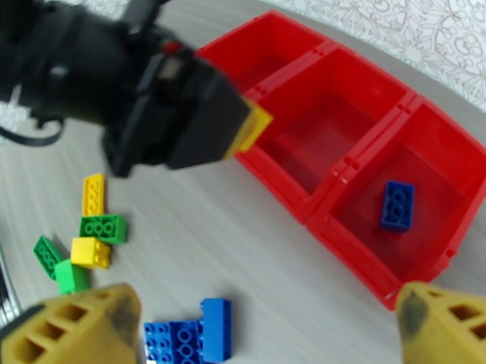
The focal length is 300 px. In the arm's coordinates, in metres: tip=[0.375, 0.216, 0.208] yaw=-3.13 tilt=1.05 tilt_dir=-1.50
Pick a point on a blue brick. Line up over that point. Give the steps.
Blue brick: at (216, 321)
Where the gripper would land: (296, 320)
Gap right in the image: about -0.071 m
Gap up in the image: about -0.002 m
Image right, in the arm's axes = (cos(yaw), sin(yaw)) = (cos(-3.13), sin(-3.13)) = (-1.000, -0.012)
Image up, in the arm's axes = (-sin(yaw), cos(yaw)) = (0.012, -1.000)
Move = gap right * image right + gap up * image up = -0.071 * (-1.000, -0.012) + (-0.002) * (0.012, -1.000) = (0.071, 0.003) m
Goal = tip + move = (0.375, 0.216) + (0.071, 0.003) = (0.446, 0.219) m
Distance to move = sqrt(0.071^2 + 0.003^2) = 0.071 m
Lined up to begin with (within 0.02 m)? 0.071 >= 0.02, so no
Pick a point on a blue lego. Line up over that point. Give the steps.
Blue lego: at (400, 194)
Where the gripper would land: (296, 320)
Gap right in the image: about 0.115 m
Gap up in the image: about 0.117 m
Image right, in the arm's axes = (cos(yaw), sin(yaw)) = (cos(-3.13), sin(-3.13)) = (-1.000, -0.012)
Image up, in the arm's axes = (-sin(yaw), cos(yaw)) = (0.012, -1.000)
Move = gap right * image right + gap up * image up = 0.115 * (-1.000, -0.012) + 0.117 * (0.012, -1.000) = (-0.114, -0.118) m
Goal = tip + move = (0.375, 0.216) + (-0.114, -0.118) = (0.261, 0.098) m
Distance to move = sqrt((-0.114)^2 + (-0.118)^2) = 0.164 m
Lined up to begin with (within 0.02 m)? 0.164 >= 0.02, so no
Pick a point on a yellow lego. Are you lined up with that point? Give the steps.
Yellow lego: at (90, 252)
Where the gripper would land: (296, 320)
Gap right in the image: about -0.227 m
Gap up in the image: about 0.055 m
Image right, in the arm's axes = (cos(yaw), sin(yaw)) = (cos(-3.13), sin(-3.13)) = (-1.000, -0.012)
Image up, in the arm's axes = (-sin(yaw), cos(yaw)) = (0.012, -1.000)
Move = gap right * image right + gap up * image up = -0.227 * (-1.000, -0.012) + 0.055 * (0.012, -1.000) = (0.228, -0.052) m
Goal = tip + move = (0.375, 0.216) + (0.228, -0.052) = (0.603, 0.164) m
Distance to move = sqrt(0.228^2 + (-0.052)^2) = 0.234 m
Lined up (within 0.02 m)? 0.234 >= 0.02, so no
